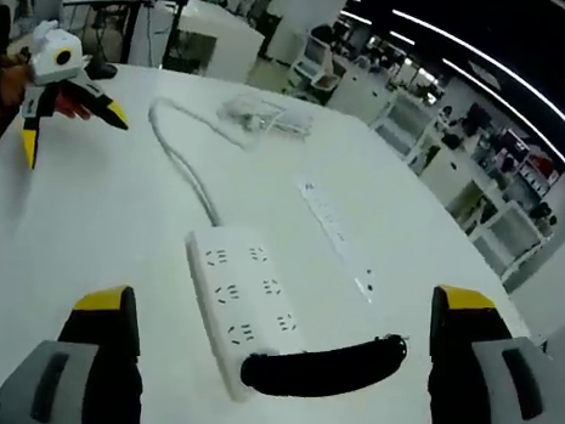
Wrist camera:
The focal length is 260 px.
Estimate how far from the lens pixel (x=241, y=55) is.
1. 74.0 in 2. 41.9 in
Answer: 1
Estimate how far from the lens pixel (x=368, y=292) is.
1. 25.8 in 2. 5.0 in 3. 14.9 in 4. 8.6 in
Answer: 3
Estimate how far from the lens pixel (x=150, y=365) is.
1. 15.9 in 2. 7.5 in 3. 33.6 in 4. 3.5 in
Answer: 2
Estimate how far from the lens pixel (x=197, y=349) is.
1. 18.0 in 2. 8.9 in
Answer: 2
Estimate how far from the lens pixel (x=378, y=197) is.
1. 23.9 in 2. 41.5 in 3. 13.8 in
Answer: 1
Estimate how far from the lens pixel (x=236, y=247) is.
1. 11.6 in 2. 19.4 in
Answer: 1
